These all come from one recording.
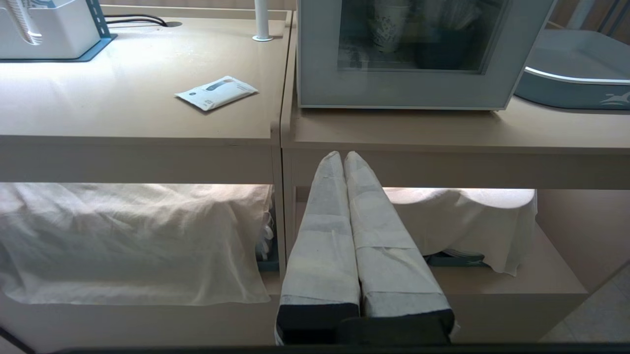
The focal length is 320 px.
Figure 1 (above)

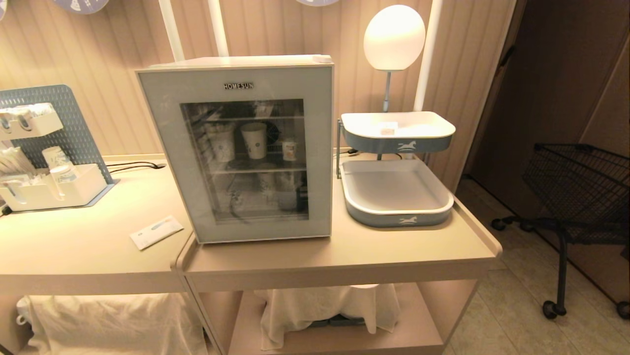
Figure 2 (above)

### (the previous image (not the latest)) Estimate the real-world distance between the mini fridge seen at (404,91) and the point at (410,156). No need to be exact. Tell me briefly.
Roughly 5 inches.

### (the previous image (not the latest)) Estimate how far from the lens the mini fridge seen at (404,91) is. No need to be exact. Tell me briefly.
About 22 inches.

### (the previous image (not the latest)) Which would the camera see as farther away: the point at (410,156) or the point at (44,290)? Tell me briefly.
The point at (44,290).

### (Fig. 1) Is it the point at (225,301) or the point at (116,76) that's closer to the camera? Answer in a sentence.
Pretty sure it's the point at (116,76).

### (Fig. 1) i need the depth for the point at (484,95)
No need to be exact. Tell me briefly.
Depth: 22 inches.

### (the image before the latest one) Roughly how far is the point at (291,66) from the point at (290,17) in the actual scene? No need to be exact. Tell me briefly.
Approximately 15 inches.

